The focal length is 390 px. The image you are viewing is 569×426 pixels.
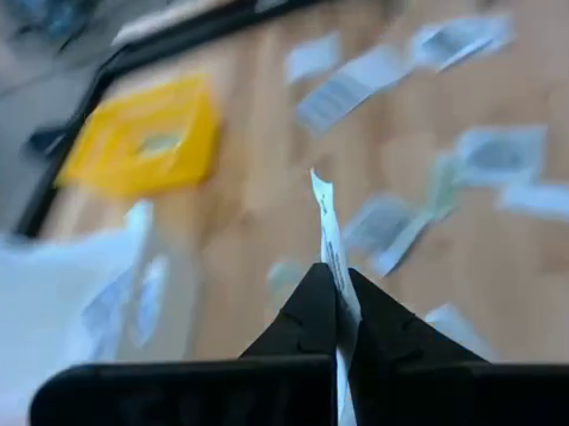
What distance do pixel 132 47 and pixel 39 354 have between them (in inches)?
19.10

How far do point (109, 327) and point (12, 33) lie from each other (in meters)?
4.025

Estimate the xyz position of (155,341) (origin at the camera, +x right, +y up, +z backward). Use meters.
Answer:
(-0.085, -0.086, -0.259)

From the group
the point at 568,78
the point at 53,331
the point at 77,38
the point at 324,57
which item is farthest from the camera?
the point at 77,38

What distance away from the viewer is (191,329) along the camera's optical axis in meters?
0.302

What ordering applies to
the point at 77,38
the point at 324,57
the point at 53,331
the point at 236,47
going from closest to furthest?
the point at 53,331 < the point at 324,57 < the point at 236,47 < the point at 77,38

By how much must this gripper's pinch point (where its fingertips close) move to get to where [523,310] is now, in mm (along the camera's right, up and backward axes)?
(125, -38, -109)

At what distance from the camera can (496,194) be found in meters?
0.265

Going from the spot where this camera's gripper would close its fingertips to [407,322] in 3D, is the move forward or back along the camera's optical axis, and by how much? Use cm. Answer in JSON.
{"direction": "back", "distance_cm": 3.8}

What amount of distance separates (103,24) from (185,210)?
3.685m

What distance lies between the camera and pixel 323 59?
0.438 metres

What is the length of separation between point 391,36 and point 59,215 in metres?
0.435

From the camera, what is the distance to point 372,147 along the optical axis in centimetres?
33.6

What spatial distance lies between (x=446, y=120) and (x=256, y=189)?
179mm

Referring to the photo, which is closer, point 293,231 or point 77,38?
point 293,231

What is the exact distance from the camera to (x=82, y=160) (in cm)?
42.3

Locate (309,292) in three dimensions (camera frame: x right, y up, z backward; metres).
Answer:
(0.006, -0.018, -0.086)

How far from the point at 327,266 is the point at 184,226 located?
29.1cm

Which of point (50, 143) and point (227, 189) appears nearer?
point (227, 189)

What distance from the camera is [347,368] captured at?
0.088m

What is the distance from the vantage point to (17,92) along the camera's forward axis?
10.638 feet

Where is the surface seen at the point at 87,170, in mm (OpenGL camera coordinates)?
(-212, 45, -425)

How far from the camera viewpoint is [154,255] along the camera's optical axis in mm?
272

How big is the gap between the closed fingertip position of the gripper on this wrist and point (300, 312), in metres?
0.035

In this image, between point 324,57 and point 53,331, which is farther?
point 324,57

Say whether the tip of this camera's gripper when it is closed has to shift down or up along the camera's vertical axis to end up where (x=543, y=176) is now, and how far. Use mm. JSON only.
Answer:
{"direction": "up", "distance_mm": 45}

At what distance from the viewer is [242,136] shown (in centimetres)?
41.6
